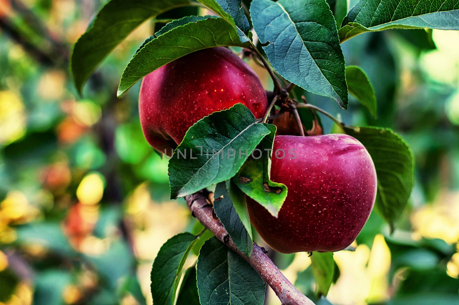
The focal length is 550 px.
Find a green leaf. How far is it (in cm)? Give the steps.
Pixel: (178, 47)
Edge pixels: (121, 77), (230, 24)
Size in the image = √((230 − 121)² + (77 − 24)²) = 121 px
Physical size ≈ 6.8 cm
Depth = focal length × physical size / size in the image = 550 × 6.8 / 121 = 30.9 cm
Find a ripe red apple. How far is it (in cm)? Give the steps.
Pixel: (195, 94)
Edge pixels: (140, 117), (252, 70)
Size in the image = √((252 − 140)² + (117 − 70)²) = 121 px
Physical size ≈ 7.4 cm
Depth = focal length × physical size / size in the image = 550 × 7.4 / 121 = 33.6 cm
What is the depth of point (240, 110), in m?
0.32
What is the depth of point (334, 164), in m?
0.33
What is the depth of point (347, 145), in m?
0.34
